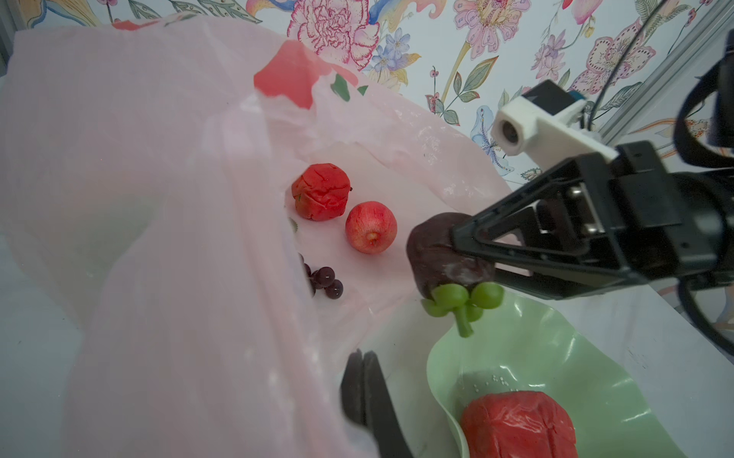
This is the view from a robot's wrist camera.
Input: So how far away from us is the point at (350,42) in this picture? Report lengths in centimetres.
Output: The depth is 47.1 centimetres.
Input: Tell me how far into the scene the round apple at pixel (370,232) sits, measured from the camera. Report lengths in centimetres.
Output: Approximately 29.8 centimetres.
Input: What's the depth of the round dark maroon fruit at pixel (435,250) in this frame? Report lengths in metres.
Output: The round dark maroon fruit at pixel (435,250) sits about 0.161 metres away.
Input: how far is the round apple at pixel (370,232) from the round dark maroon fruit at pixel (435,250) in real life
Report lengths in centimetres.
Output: Estimated: 14.2 centimetres.
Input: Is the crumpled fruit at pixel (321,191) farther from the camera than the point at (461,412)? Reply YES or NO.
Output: YES
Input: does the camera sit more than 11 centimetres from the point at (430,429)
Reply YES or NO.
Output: YES
